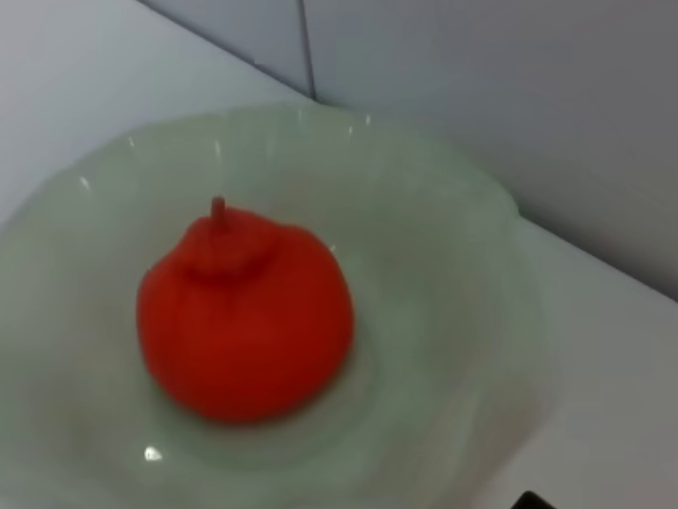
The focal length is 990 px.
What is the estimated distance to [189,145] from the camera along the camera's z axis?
17.41 inches

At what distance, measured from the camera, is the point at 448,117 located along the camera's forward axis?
1.555ft

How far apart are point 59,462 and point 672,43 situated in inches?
10.39

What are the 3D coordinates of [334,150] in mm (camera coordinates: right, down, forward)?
(-2, -47, 446)

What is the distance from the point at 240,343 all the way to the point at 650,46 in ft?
0.617

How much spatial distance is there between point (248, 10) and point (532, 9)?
0.199 metres

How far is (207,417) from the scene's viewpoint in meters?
0.388

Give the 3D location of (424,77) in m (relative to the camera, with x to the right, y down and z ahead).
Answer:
(0.040, -0.084, 0.470)

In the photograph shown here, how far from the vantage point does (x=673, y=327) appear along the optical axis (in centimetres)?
41.5

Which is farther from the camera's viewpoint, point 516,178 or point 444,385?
point 516,178

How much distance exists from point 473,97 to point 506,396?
14.1 centimetres

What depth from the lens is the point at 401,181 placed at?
0.433 m

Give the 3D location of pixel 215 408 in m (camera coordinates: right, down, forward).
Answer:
(-0.047, 0.058, 0.379)

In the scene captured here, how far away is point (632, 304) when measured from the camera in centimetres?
42.6

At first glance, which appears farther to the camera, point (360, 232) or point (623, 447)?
point (360, 232)

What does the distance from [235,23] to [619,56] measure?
0.253 metres

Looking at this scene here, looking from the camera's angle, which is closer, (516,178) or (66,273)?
(66,273)

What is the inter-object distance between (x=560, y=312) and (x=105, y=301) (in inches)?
7.59

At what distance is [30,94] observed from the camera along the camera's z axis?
0.566 m

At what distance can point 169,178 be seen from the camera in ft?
1.437

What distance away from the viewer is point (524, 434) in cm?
38.4
